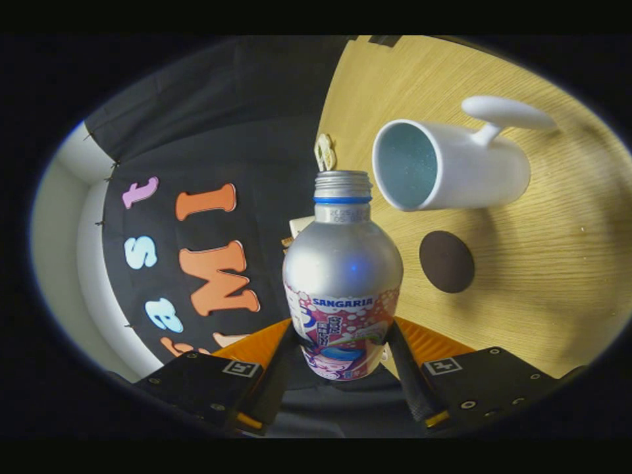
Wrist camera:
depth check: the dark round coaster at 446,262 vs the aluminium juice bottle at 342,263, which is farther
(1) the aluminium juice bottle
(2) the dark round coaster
2
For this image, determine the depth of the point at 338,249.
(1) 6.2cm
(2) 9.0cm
2
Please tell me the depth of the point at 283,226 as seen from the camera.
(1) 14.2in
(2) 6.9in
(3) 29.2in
3
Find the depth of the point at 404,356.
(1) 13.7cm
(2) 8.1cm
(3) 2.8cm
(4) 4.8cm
2
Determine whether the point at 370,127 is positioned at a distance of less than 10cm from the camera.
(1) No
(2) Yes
1
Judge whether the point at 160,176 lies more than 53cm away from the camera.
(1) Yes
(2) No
1
